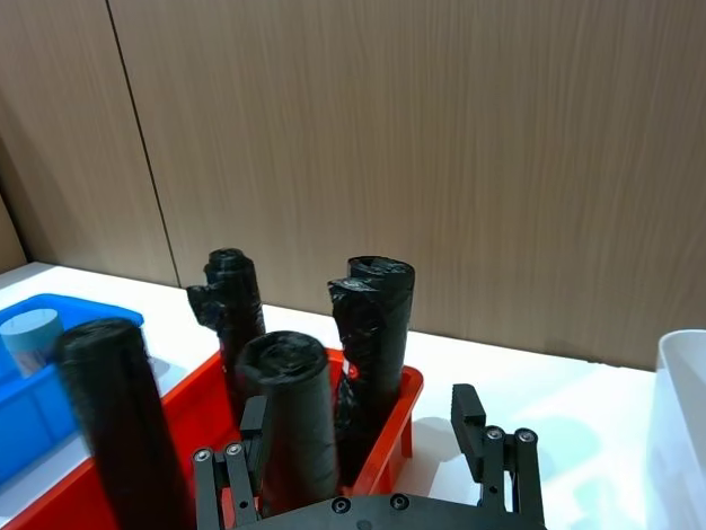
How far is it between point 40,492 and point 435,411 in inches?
13.12

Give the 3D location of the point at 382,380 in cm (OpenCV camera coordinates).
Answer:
(2.0, 7.9, 30.2)

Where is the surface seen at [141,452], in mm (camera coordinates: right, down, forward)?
(-122, 109, 254)

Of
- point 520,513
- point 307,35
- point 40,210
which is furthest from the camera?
point 40,210

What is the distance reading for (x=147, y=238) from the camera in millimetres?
682

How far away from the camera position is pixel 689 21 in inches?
12.53

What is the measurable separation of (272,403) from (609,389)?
35.3 centimetres

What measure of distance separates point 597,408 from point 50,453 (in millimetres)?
483

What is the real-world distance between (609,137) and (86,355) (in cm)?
40.7

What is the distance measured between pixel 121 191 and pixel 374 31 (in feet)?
1.508

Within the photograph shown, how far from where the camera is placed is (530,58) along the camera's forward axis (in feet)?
1.213

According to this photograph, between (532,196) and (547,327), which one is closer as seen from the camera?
(532,196)

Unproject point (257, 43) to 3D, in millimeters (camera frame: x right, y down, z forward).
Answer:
(-103, -240, 476)

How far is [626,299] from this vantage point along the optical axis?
0.411 metres

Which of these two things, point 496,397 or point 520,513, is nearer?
point 520,513

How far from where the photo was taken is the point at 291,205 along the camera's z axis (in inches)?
21.26

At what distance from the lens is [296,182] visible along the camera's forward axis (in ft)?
1.715

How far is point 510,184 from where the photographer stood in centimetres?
41.7

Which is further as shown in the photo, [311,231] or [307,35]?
[311,231]

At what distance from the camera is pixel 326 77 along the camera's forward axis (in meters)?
0.457

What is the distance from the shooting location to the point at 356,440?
31.5 cm

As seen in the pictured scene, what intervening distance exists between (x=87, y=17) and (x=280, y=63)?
0.296 metres

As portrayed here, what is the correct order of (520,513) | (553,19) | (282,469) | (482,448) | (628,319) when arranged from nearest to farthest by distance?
(520,513) → (482,448) → (282,469) → (553,19) → (628,319)
